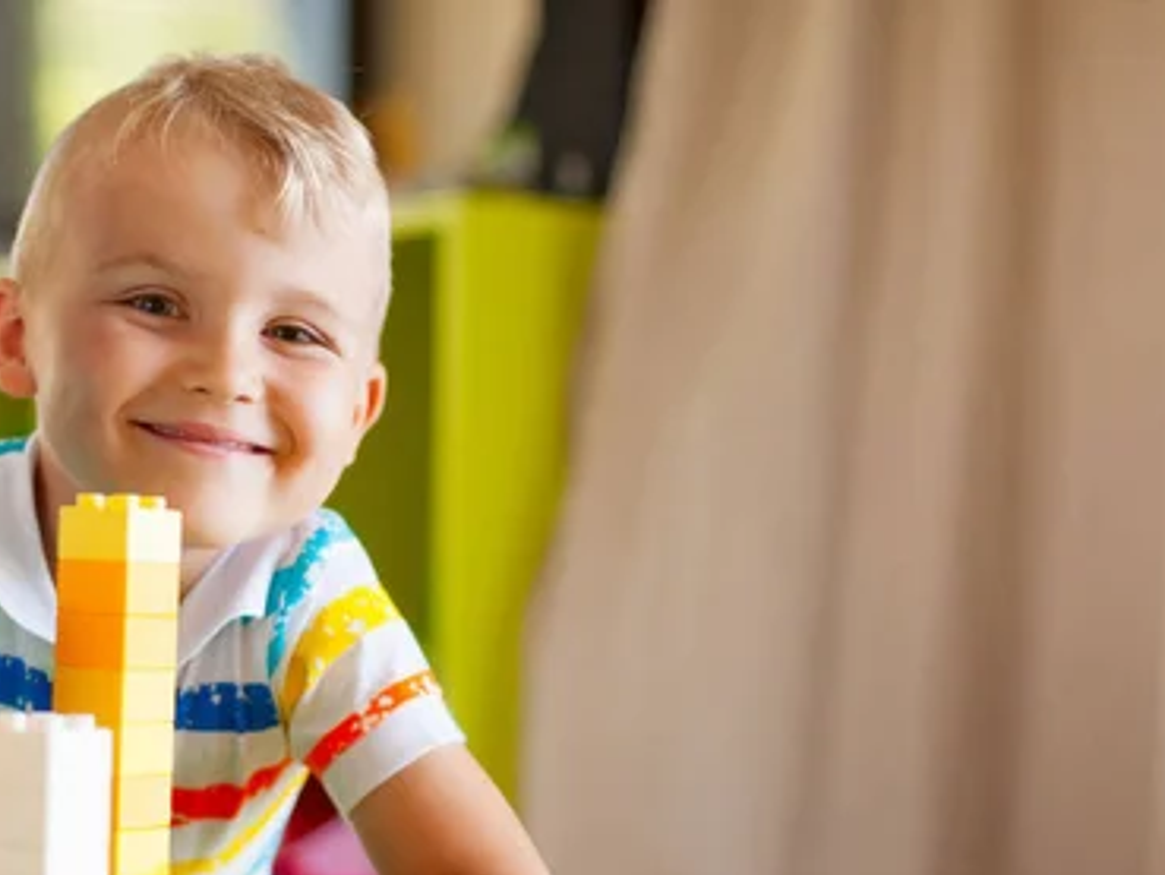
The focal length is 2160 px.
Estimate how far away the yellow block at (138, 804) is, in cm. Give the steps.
Edges: (113, 800), (171, 800)
Actual size ≈ 2.0 cm
Size in pixels = 171 − 113 = 58 px
Distance from the camera = focal length × actual size / size in pixels = 2160 × 2.0 / 58 = 74.5 cm
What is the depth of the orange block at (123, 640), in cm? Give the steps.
Edges: (55, 639), (177, 644)
Actual size ≈ 4.2 cm
Size in pixels = √((177 − 55)² + (644 − 639)²) = 122 px
Distance from the camera = focal length × actual size / size in pixels = 2160 × 4.2 / 122 = 74.4 cm
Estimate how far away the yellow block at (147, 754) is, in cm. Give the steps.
Edges: (113, 751), (173, 751)
Actual size ≈ 2.0 cm
Size in pixels = 173 − 113 = 60 px
Distance from the camera = focal length × actual size / size in pixels = 2160 × 2.0 / 60 = 72.0 cm
